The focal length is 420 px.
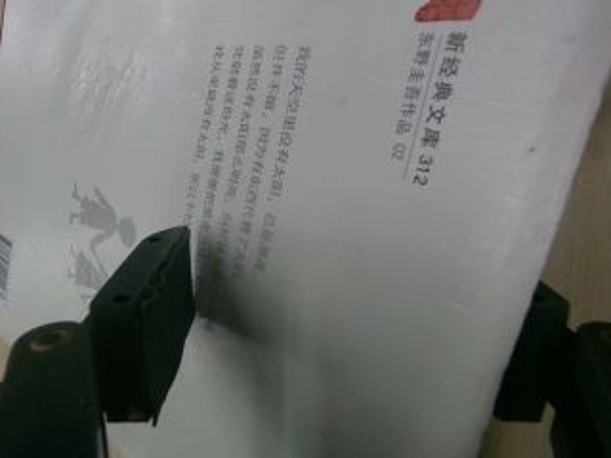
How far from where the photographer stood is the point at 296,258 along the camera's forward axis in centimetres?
7.9

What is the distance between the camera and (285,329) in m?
0.080

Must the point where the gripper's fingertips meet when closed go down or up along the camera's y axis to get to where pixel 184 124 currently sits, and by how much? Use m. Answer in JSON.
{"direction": "up", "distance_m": 0.032}

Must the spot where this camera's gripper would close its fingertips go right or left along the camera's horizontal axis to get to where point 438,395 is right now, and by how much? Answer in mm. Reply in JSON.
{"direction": "right", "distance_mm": 21}

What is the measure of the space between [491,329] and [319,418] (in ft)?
0.112

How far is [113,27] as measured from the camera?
0.114 meters

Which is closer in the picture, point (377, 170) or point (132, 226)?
point (377, 170)

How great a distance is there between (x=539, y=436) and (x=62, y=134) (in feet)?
0.550

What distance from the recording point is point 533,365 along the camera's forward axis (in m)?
0.070

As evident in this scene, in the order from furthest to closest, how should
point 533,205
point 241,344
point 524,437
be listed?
point 524,437
point 241,344
point 533,205

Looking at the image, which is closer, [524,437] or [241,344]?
[241,344]

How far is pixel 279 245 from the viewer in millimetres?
81

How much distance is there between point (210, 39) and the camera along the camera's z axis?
9.2 centimetres

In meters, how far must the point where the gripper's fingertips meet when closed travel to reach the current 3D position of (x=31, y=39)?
0.137

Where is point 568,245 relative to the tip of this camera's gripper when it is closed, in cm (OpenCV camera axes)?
(7.8, -0.3, 1.5)

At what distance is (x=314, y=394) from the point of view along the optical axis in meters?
0.077

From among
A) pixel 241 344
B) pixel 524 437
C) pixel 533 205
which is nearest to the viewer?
pixel 533 205

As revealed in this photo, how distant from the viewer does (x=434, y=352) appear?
0.220 feet

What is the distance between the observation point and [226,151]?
0.289ft

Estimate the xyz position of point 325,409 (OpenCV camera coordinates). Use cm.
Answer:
(0.3, 3.3, 7.5)

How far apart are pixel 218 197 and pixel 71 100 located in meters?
0.077

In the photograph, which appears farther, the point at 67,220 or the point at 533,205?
the point at 67,220

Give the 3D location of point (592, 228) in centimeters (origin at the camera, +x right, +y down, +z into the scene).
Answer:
(8.3, 0.0, 12.8)

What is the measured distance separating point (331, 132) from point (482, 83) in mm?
26

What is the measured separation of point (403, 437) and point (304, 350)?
0.022 metres

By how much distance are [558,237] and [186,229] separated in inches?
4.31

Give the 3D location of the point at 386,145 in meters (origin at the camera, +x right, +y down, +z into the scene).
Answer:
(0.014, -0.014, 0.073)
